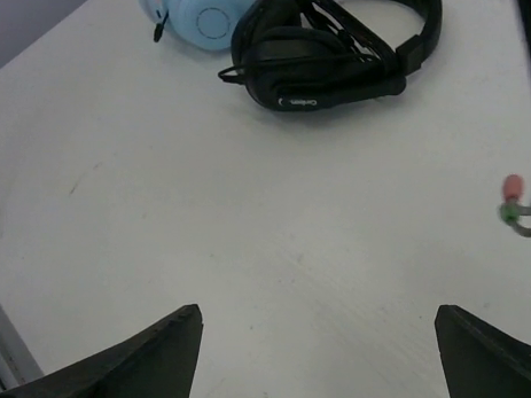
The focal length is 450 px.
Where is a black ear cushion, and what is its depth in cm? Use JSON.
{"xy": [275, 9], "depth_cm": 39.4}
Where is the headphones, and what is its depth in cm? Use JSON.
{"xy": [296, 69], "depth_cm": 37.3}
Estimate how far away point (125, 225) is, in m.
0.411
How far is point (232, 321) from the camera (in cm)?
34.8
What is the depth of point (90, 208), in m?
0.430
